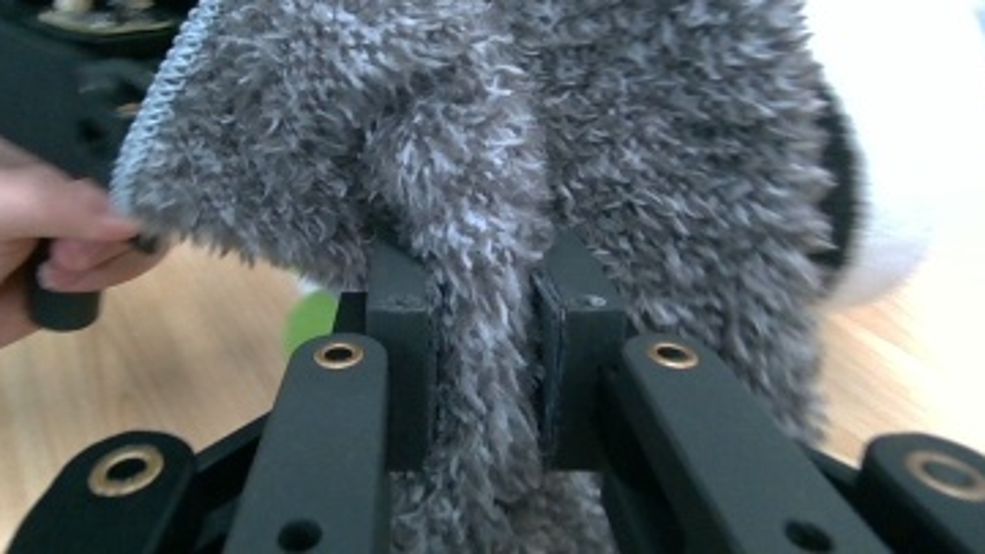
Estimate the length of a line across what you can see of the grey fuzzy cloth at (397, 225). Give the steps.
Actual size ≈ 10.7 cm
Opposite edges: (148, 225), (825, 225)
Apparent size = 825 - 148 = 677 px
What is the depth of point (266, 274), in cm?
30.5
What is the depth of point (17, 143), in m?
0.156
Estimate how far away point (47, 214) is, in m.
0.160
